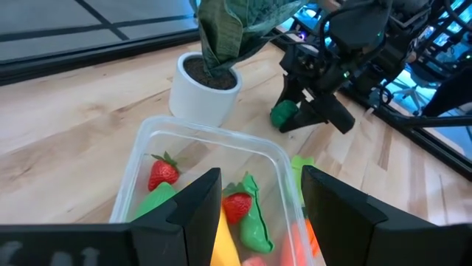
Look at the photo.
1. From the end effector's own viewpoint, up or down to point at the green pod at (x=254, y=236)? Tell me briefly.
Looks like down.
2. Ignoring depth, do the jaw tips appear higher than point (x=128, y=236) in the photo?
Yes.
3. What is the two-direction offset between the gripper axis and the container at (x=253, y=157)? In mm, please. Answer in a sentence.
It's 8 millimetres to the right and 72 millimetres down.
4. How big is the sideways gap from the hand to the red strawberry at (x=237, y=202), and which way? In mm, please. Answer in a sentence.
It's 12 millimetres to the left.
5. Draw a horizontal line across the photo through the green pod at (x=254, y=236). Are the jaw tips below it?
No.
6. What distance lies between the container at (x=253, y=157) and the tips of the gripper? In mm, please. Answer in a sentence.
The container at (x=253, y=157) is 188 millimetres away.
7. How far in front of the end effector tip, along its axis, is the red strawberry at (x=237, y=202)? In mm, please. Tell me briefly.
Approximately 117 millimetres.
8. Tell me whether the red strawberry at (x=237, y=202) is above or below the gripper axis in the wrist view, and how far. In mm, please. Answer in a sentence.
Moving 98 millimetres down aligns it.
